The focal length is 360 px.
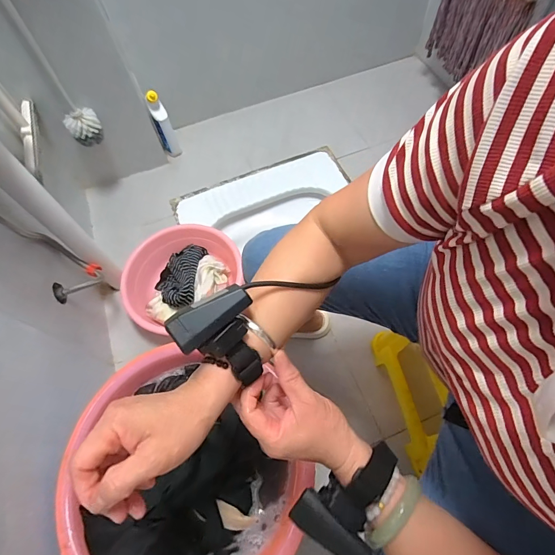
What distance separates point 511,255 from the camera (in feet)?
0.701

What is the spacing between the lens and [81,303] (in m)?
0.854

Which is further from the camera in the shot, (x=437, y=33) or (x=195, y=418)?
(x=437, y=33)

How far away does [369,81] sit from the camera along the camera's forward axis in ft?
4.176

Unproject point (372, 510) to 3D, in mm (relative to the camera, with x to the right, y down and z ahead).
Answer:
(81, 197, 313)

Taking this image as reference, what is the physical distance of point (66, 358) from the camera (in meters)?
0.705

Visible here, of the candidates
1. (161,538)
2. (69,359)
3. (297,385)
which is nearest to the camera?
(297,385)

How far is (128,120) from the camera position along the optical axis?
1019mm

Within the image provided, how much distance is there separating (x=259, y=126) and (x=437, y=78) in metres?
0.675

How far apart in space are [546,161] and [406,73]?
132.6 centimetres

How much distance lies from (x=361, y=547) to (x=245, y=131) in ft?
3.786

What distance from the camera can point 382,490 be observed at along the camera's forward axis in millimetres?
315

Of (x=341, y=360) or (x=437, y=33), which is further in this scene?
(x=437, y=33)

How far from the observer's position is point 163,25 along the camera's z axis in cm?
109.2

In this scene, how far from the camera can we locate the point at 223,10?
3.536ft

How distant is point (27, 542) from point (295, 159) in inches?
42.46

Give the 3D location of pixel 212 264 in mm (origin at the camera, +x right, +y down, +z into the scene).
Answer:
(-167, -35, 924)

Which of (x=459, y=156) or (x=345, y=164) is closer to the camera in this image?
(x=459, y=156)

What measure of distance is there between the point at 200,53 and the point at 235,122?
27.7 centimetres

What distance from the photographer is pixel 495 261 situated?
224mm

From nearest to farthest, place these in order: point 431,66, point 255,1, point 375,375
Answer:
point 375,375 < point 255,1 < point 431,66

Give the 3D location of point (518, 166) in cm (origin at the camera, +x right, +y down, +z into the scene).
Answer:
(13.0, -6.0, 19.0)

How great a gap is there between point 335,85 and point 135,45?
0.687 metres
